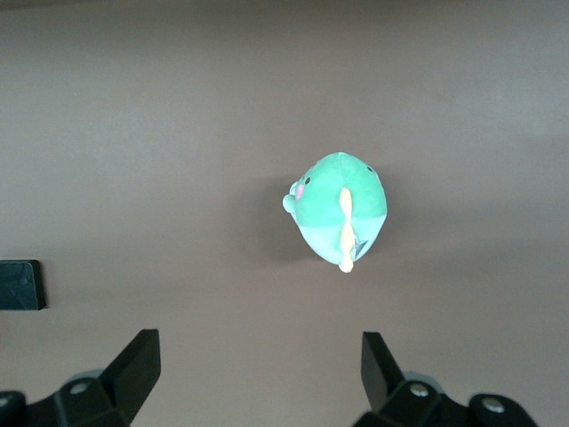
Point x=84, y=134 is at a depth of 21.1 in.
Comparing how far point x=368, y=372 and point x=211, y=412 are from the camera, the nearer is point x=368, y=372.
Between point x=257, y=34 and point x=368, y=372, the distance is 19.6 in.
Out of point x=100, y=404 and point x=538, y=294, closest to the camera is point x=100, y=404.
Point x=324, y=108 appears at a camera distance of 20.3 in.
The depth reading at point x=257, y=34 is 19.8 in.
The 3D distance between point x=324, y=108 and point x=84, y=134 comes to 14.8 in.
